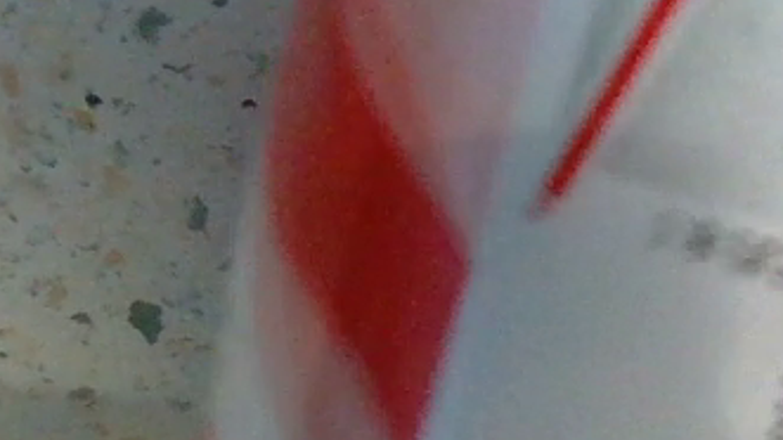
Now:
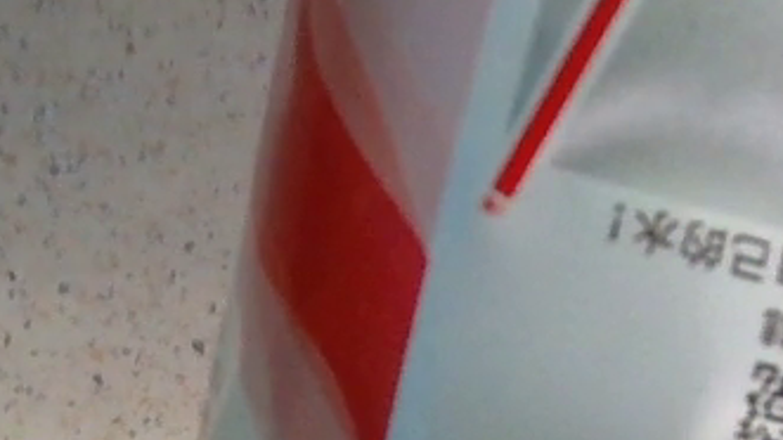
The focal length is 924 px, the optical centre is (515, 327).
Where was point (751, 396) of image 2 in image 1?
moved
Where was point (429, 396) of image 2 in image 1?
moved
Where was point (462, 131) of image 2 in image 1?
moved
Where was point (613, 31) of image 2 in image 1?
moved
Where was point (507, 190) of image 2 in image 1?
moved
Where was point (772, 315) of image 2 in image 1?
moved
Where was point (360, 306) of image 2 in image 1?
moved
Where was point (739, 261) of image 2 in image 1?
moved
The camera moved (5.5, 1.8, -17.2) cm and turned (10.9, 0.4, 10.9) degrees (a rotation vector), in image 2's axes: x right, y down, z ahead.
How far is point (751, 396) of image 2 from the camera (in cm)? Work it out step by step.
Same point in image 1: it moved, so can't triangulate
Depth ≈ 5.0 cm
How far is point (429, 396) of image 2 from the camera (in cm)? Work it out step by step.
Same point in image 1: it moved, so can't triangulate
Depth ≈ 5.1 cm
